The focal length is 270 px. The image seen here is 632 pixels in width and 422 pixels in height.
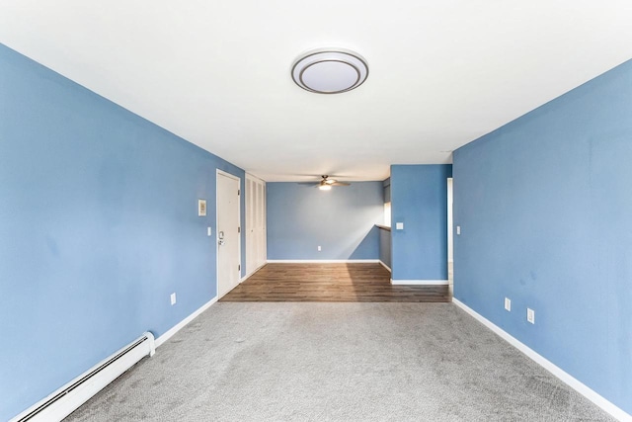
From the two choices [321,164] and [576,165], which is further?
[321,164]

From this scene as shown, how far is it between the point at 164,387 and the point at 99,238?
4.07ft

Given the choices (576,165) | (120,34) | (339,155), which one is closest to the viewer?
(120,34)

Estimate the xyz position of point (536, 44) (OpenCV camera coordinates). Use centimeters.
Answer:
(120, -90, 146)

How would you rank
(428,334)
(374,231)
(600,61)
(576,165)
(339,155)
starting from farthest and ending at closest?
(374,231) > (339,155) > (428,334) > (576,165) > (600,61)

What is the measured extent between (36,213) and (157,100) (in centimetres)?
112

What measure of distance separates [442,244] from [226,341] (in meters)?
3.97

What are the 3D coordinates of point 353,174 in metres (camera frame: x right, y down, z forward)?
(0.83, -0.82, 6.07)

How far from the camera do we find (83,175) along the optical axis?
1.91 meters

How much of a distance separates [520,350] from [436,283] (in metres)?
2.43

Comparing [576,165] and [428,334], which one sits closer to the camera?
[576,165]

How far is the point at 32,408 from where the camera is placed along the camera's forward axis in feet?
5.15

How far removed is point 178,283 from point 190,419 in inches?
64.4

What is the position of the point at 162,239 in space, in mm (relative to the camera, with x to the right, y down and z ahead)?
(-1599, 298, 2803)

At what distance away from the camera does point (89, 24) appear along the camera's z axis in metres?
1.29

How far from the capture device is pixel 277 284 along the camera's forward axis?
5.13 m

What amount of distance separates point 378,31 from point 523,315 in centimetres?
276

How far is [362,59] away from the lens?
5.10 ft

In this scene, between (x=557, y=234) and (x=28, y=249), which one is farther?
(x=557, y=234)

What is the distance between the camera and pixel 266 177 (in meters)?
6.44

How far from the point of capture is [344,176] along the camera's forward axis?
6.33 metres

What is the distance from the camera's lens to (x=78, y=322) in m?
1.86

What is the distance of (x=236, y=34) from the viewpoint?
1.36 m
